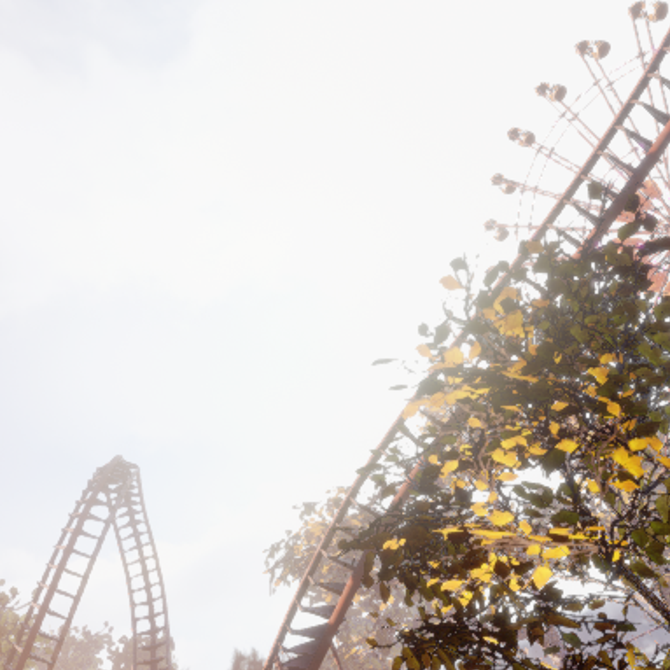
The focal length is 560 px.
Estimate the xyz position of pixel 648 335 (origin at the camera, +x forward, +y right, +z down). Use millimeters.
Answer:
(5737, 2790, -88)

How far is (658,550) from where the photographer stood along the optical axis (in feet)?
16.1

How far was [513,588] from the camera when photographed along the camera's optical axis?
5740 mm

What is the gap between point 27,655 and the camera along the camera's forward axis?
26.3m

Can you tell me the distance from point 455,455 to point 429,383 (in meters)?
0.73

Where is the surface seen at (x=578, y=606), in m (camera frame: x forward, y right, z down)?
(6.79, 2.39, 2.68)

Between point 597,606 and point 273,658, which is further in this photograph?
point 273,658

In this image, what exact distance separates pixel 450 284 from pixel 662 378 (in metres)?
1.81

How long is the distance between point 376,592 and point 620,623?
59.9 m

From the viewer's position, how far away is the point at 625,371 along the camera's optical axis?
18.2ft

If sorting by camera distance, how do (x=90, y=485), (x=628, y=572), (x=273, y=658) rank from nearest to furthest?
(x=628, y=572) → (x=273, y=658) → (x=90, y=485)

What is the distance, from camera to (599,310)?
583 centimetres

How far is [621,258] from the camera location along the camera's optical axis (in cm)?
544

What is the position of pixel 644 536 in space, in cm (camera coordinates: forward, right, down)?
(495, 224, 142)

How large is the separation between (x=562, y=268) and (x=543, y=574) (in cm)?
276

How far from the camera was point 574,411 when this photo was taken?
5.23 meters

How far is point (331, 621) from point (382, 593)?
15.4 meters

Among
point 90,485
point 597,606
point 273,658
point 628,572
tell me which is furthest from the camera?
point 90,485

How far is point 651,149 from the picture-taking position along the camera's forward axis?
1809cm

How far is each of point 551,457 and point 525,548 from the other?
786 millimetres

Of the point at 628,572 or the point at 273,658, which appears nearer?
the point at 628,572

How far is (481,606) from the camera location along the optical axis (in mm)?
6739
